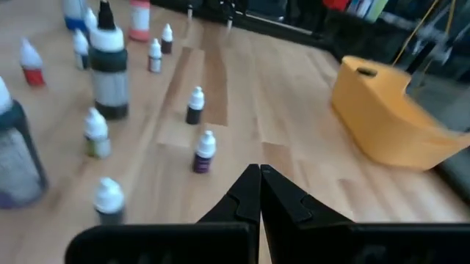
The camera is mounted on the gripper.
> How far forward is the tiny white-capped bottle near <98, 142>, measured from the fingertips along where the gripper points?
9.7 cm
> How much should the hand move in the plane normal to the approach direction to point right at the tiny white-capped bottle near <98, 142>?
left 13.6 cm / down 2.6 cm
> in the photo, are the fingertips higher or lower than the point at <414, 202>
higher
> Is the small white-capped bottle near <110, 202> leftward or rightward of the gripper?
left
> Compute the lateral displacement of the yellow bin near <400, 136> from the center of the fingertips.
right 18.7 cm
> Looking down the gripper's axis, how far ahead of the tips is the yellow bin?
17.3 cm
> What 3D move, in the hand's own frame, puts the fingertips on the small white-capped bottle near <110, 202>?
left 9.7 cm / down 4.4 cm / forward 3.5 cm
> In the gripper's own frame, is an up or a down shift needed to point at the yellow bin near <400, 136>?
down
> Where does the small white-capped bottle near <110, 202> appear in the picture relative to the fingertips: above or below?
below
